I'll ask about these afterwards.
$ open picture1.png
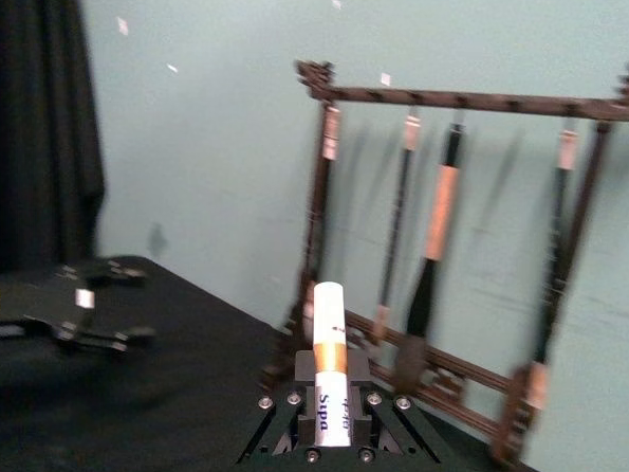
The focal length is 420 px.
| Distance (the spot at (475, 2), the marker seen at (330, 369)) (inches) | 15.3 |
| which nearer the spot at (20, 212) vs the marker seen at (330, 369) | marker seen at (330, 369) |
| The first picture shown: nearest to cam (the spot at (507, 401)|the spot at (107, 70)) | spot at (507, 401) |
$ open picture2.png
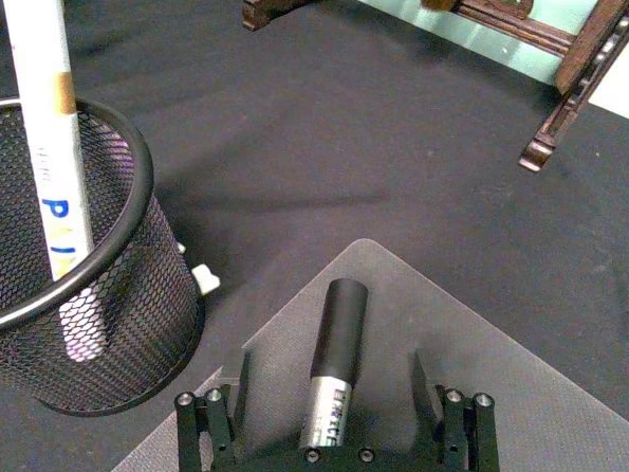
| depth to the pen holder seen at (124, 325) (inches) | 5.4 |
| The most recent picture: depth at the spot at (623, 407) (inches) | 7.1 |
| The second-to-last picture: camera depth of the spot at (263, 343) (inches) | 22.8 |
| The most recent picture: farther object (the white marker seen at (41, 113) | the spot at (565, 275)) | spot at (565, 275) |
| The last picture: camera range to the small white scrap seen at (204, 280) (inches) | 8.3 |
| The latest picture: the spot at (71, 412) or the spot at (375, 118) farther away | spot at (375, 118) |
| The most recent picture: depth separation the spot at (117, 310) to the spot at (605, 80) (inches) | 6.5 |
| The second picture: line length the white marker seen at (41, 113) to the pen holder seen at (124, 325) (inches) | 2.8 |
